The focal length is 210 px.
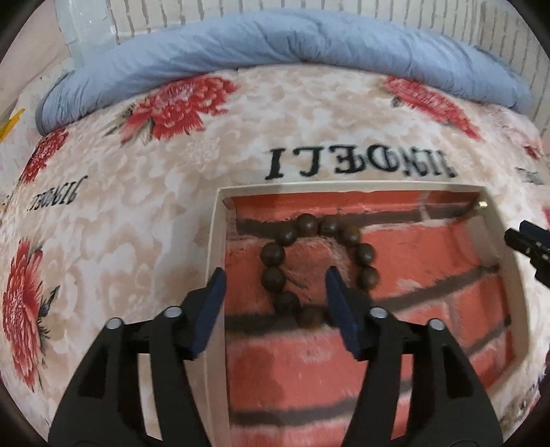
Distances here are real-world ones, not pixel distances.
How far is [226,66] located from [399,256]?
1.707 feet

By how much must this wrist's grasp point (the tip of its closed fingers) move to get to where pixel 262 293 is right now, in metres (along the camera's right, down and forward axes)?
(-0.010, 0.022, 0.025)

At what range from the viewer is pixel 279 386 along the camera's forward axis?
116 mm

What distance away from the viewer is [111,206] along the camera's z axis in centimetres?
20.8

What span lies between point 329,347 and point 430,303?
0.331ft

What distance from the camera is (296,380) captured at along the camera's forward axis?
0.119 meters

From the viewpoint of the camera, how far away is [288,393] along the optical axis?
0.372ft

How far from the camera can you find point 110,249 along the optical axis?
0.177 metres

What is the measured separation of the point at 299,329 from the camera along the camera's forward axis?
0.458ft

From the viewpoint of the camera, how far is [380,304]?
146 mm

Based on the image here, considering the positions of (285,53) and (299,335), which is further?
(285,53)

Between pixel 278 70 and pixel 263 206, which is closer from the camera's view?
pixel 263 206

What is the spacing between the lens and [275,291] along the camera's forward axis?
0.148m

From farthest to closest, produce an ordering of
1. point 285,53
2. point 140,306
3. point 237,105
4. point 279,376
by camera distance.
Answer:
point 285,53, point 237,105, point 140,306, point 279,376

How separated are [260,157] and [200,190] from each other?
7.8cm

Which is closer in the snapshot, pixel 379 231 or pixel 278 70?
pixel 379 231

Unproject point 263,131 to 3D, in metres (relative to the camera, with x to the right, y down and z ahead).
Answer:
(-0.015, -0.115, 0.266)

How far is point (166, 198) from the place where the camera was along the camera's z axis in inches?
8.25

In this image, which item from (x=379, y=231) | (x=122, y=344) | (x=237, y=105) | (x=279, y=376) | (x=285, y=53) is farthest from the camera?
(x=285, y=53)

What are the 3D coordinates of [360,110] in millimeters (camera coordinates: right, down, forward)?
(140, -179, 297)

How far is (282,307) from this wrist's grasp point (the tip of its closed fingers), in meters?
0.030

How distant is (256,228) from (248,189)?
35mm

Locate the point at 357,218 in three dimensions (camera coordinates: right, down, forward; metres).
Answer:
(0.077, 0.000, 0.189)

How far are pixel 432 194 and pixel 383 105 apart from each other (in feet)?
0.731

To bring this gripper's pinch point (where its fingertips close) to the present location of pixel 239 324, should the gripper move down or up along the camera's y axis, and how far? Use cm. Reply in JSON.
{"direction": "down", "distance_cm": 4.3}

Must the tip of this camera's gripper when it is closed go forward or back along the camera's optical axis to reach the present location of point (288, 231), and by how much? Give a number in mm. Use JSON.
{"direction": "forward", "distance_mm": 37}

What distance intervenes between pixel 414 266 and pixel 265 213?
14.8cm
